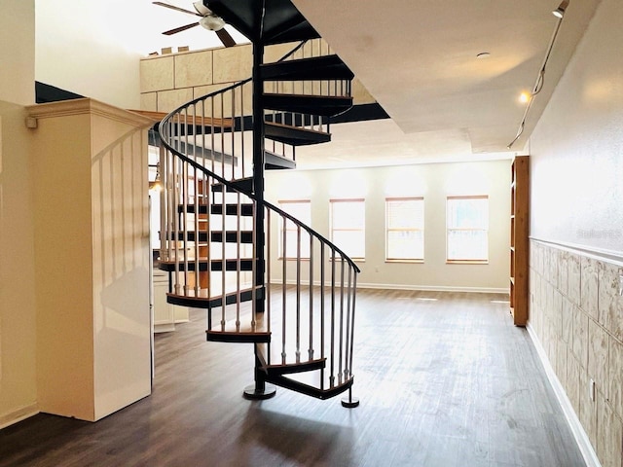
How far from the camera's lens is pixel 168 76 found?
21.8 ft

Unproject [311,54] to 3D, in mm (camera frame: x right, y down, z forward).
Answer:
(6, -2077, 5086)

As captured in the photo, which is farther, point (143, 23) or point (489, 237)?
point (489, 237)

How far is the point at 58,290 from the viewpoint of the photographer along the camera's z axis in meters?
3.21

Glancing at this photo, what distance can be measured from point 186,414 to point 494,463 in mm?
2091

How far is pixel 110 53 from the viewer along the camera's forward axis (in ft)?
20.8

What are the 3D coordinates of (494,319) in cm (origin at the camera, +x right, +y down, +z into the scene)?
(267, 126, 640)

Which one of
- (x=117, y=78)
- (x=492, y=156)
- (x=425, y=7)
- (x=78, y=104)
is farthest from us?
(x=492, y=156)

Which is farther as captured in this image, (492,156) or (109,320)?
(492,156)

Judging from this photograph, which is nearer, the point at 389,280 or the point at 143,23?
the point at 143,23

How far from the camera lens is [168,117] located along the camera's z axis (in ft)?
11.5

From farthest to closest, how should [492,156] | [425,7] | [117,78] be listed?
[492,156] > [117,78] > [425,7]

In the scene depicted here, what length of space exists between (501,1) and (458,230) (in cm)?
748

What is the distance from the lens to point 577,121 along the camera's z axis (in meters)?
2.91

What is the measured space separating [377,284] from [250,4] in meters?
7.31

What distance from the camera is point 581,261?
8.93 feet

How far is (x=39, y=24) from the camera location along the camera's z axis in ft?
17.9

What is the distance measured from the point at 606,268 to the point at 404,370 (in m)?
2.40

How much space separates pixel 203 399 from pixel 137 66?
5370 millimetres

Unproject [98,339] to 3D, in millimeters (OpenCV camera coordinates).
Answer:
(-1531, 760, 3148)

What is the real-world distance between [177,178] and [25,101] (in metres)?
1.21

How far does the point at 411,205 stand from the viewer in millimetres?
9609

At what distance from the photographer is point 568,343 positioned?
3.19 metres
